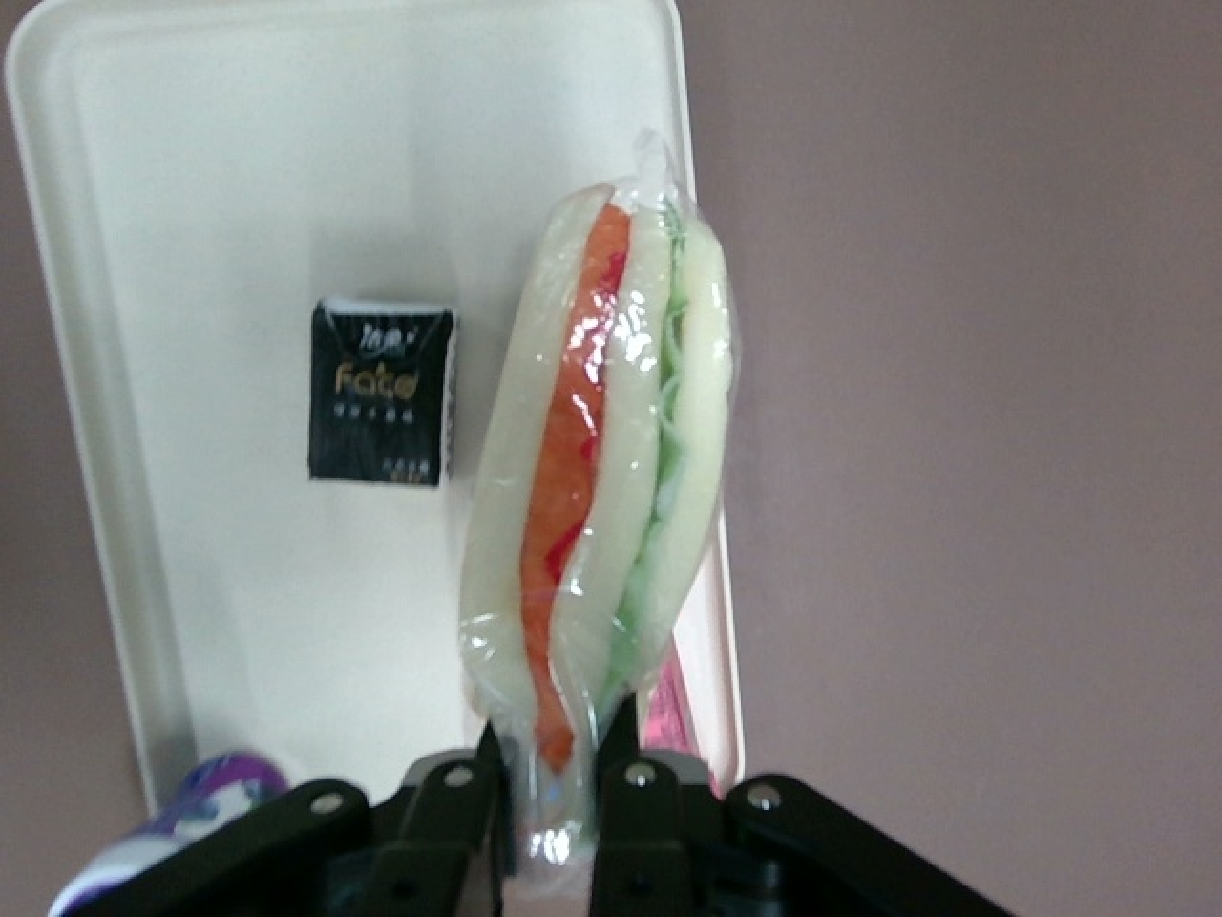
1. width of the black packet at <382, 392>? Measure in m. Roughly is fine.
Approx. 0.05 meters.
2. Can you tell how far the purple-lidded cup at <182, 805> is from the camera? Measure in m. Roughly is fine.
Approx. 0.30 meters.
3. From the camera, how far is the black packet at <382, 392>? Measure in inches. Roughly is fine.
Approx. 11 inches.
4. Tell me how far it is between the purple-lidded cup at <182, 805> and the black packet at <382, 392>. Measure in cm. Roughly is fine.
Approx. 19 centimeters.
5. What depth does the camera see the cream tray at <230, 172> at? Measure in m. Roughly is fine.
Approx. 0.30 meters.
